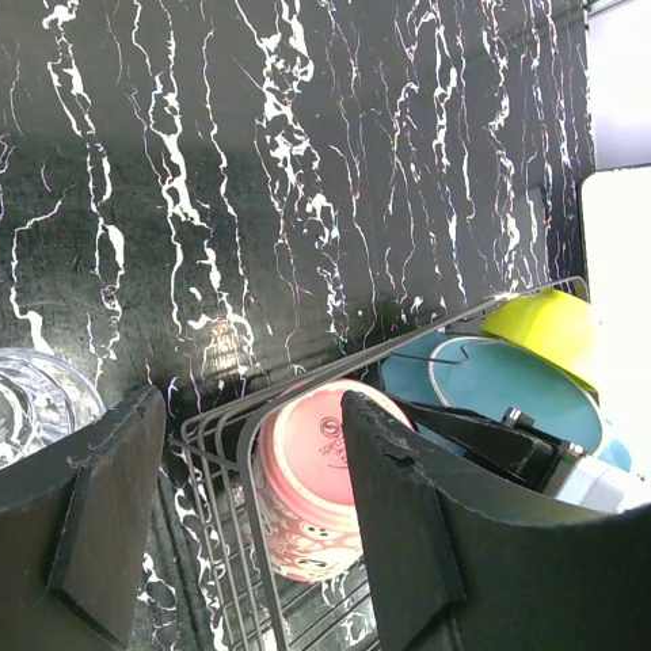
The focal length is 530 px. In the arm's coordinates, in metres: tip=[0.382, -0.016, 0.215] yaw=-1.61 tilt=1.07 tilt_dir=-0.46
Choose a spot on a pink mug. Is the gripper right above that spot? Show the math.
Pink mug: at (307, 528)
Where the gripper would land: (52, 376)
Error right in the image ≈ 0.108 m
Error up in the image ≈ -0.080 m
Image right, in the arm's axes = (cos(yaw), sin(yaw)) = (cos(-1.61), sin(-1.61)) = (-0.039, -0.999)
Image up, in the arm's axes = (-sin(yaw), cos(yaw)) = (0.999, -0.039)
Move = error right × image right + error up × image up = 0.108 × (-0.039, -0.999) + (-0.080) × (0.999, -0.039) = (-0.084, -0.105) m
Goal = tip + move = (0.382, -0.016) + (-0.084, -0.105) = (0.298, -0.121) m
Length of the move = √((-0.084)² + (-0.105)²) = 0.134 m
Lined up (within 0.02 m)? 0.134 ≥ 0.02, so no
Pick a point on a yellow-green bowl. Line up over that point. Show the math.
Yellow-green bowl: at (551, 324)
Where the gripper would land: (52, 376)
Error right in the image ≈ 0.386 m
Error up in the image ≈ 0.046 m
Image right, in the arm's axes = (cos(yaw), sin(yaw)) = (cos(-1.61), sin(-1.61)) = (-0.039, -0.999)
Image up, in the arm's axes = (-sin(yaw), cos(yaw)) = (0.999, -0.039)
Move = error right × image right + error up × image up = 0.386 × (-0.039, -0.999) + 0.046 × (0.999, -0.039) = (0.031, -0.387) m
Goal = tip + move = (0.382, -0.016) + (0.031, -0.387) = (0.413, -0.403) m
Length of the move = √(0.031² + (-0.387)²) = 0.388 m
Lined up to begin with (within 0.02 m)? 0.388 ≥ 0.02, so no
